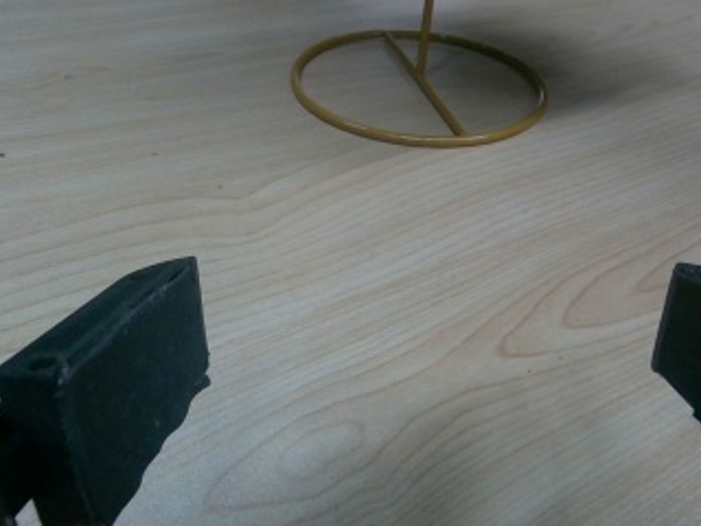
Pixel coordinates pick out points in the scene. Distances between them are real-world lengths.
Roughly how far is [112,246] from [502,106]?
223 millimetres

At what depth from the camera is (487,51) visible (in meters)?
0.336

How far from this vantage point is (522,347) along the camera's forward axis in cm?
15.7

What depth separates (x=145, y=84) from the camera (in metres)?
0.292

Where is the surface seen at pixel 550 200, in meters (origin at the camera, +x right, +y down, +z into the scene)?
(0.094, -0.029, 0.217)

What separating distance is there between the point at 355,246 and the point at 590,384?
9.9 centimetres

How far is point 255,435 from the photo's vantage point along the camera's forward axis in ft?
0.447

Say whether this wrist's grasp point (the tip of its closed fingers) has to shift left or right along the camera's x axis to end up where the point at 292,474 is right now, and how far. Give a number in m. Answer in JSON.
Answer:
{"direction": "left", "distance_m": 0.033}

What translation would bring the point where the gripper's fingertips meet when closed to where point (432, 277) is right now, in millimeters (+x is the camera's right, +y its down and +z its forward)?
(14, -2, 68)

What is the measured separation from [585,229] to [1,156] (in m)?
0.271

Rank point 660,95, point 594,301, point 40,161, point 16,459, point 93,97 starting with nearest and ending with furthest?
point 16,459
point 594,301
point 40,161
point 93,97
point 660,95

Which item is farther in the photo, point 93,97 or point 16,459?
point 93,97

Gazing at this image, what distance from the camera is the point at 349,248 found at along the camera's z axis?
19.1cm

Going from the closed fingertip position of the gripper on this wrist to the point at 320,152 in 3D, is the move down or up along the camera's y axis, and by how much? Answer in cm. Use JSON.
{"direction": "up", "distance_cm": 6.3}

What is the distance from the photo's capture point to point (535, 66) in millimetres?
328

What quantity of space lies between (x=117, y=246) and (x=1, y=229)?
48 mm

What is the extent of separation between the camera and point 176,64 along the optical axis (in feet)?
1.027

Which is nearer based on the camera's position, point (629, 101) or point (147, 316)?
point (147, 316)

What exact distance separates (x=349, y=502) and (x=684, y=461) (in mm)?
97

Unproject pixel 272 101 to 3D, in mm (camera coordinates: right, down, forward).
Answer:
(-44, -93, 280)

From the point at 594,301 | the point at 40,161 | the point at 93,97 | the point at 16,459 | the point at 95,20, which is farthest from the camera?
the point at 95,20

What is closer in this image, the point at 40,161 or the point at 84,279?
the point at 84,279

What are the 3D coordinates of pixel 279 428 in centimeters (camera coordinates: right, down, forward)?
(-2.0, 4.7, 13.8)

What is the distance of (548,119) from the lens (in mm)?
273

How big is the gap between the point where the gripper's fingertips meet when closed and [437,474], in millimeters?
53

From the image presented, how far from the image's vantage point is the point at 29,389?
5.7 centimetres

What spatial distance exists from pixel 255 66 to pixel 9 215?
0.172m
